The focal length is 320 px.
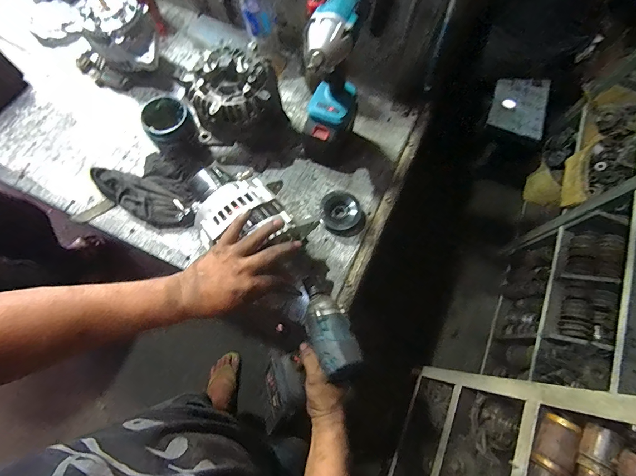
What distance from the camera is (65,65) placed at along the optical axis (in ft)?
2.437

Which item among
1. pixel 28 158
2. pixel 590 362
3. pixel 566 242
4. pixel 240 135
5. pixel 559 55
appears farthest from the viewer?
pixel 559 55

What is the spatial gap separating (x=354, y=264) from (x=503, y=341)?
97.4cm

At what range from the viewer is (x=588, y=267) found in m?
1.025

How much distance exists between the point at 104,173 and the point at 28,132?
25.7 cm

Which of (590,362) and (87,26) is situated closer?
(87,26)

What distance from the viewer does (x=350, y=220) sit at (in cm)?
59.8

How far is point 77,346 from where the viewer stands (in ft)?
1.194

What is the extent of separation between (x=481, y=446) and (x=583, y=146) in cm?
114.0

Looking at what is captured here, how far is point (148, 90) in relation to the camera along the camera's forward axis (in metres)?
0.722

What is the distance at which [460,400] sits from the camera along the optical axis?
900mm

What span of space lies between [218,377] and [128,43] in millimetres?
1171

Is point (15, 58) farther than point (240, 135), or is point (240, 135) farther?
point (15, 58)

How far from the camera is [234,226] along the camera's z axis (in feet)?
1.456

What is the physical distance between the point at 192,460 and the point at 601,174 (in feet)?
4.577

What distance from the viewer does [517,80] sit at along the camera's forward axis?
1.287 meters

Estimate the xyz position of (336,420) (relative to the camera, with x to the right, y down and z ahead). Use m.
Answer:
(0.027, 0.260, 0.452)

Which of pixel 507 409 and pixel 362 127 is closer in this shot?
pixel 362 127

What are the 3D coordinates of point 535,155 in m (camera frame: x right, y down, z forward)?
(1.031, -0.389, 1.503)

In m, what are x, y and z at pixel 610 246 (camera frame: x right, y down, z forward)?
(0.908, 0.027, 0.984)

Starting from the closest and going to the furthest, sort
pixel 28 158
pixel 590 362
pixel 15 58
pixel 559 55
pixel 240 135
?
pixel 240 135 → pixel 28 158 → pixel 15 58 → pixel 590 362 → pixel 559 55

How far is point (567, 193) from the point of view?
116.7 cm

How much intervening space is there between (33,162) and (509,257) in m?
1.630
